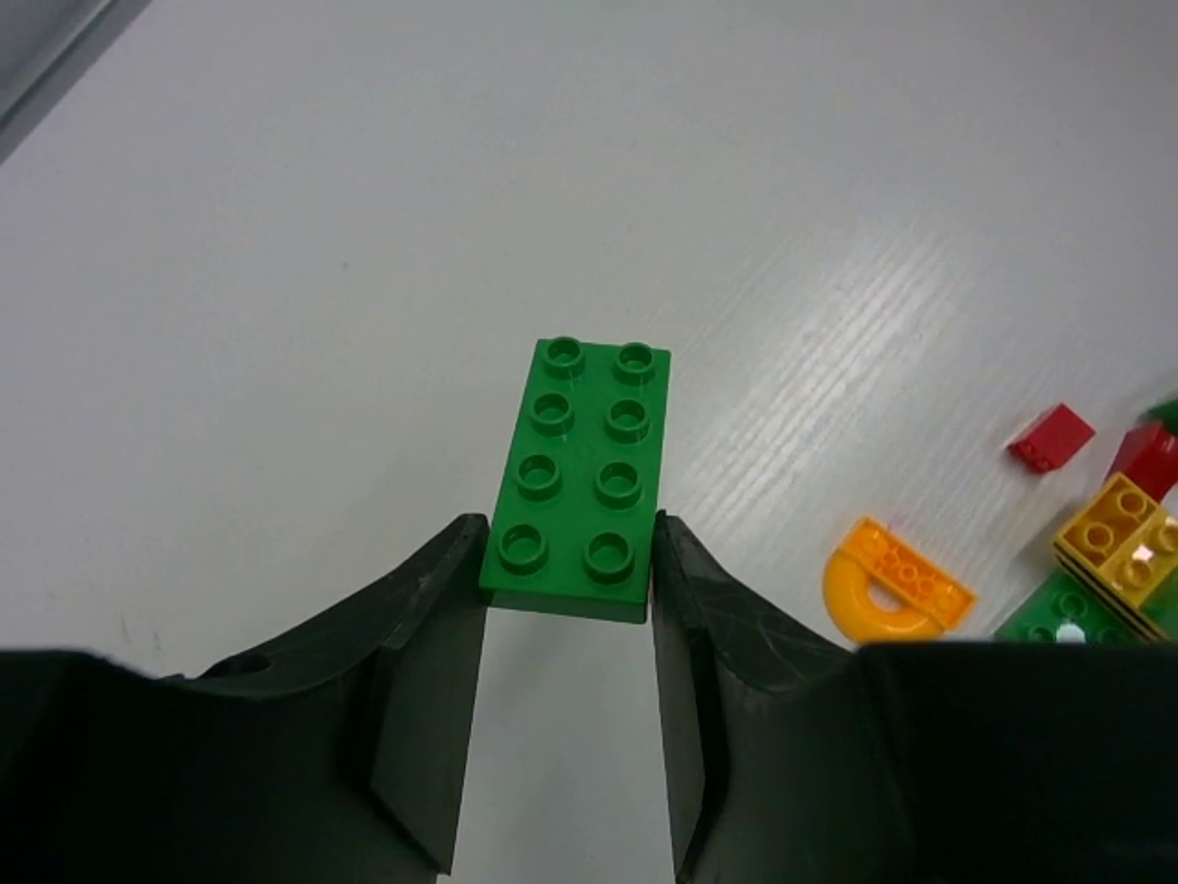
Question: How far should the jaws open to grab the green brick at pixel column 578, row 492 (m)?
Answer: 0.03 m.

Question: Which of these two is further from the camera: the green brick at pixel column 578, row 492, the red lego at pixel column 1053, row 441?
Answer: The red lego.

